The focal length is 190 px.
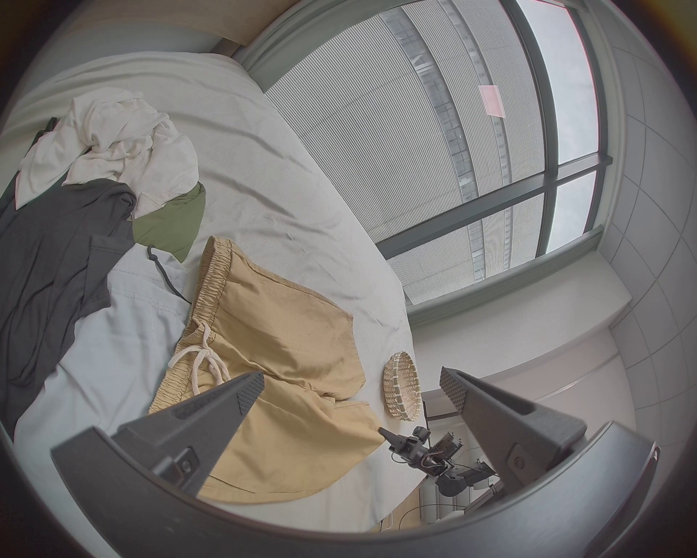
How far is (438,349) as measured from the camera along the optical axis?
186.6 cm

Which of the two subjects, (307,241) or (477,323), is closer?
(307,241)

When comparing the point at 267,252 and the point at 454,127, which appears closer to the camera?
the point at 267,252

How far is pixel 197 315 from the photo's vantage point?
206 millimetres

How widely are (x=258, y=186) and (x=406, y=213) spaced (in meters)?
1.182

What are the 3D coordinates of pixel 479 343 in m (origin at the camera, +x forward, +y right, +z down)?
(1.654, 1.357, 0.669)

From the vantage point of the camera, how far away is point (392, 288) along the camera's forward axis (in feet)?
4.256

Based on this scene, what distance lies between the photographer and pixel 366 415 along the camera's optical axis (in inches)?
15.32

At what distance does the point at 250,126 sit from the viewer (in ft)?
1.527

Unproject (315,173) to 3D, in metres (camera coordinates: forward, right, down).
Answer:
(0.845, -0.161, -0.518)

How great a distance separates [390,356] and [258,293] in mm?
701

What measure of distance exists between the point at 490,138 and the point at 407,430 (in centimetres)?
177.7

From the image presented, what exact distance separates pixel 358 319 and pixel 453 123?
1.290 meters

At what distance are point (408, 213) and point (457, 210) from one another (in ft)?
1.292

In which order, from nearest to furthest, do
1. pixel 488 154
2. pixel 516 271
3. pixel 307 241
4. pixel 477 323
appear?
pixel 307 241 < pixel 488 154 < pixel 516 271 < pixel 477 323

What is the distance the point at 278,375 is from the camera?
0.271 meters

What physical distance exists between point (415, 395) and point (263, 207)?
903mm

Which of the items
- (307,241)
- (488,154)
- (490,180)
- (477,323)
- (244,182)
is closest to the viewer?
(244,182)

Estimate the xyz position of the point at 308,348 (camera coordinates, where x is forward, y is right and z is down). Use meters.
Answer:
(0.388, -0.087, 0.149)

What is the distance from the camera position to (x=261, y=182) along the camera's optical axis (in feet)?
1.462

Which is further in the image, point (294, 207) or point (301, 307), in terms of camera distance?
point (294, 207)

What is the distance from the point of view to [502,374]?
152.4cm

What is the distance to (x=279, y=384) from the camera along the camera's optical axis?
0.269 metres
